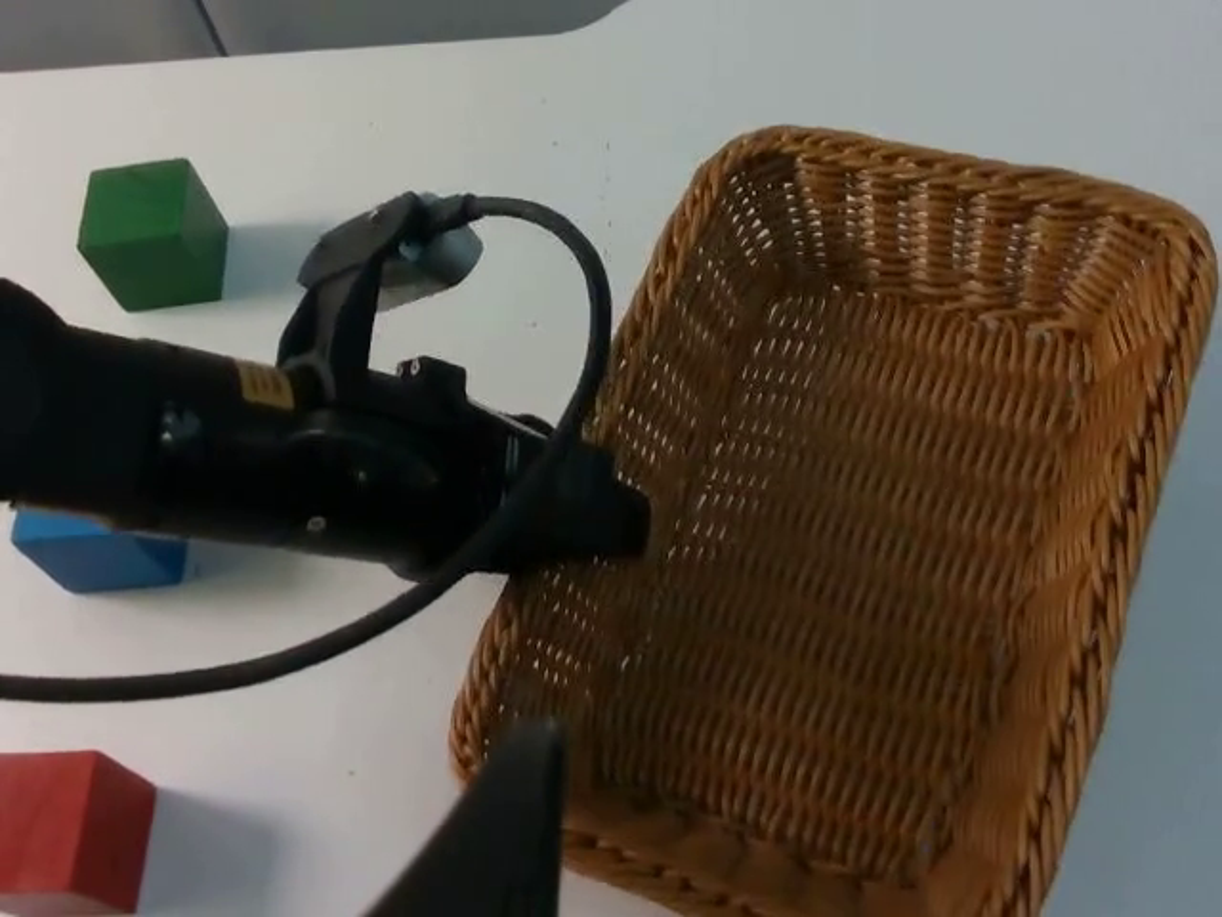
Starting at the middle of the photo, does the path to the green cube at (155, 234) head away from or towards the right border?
away from
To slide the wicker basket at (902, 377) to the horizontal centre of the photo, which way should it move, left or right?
left
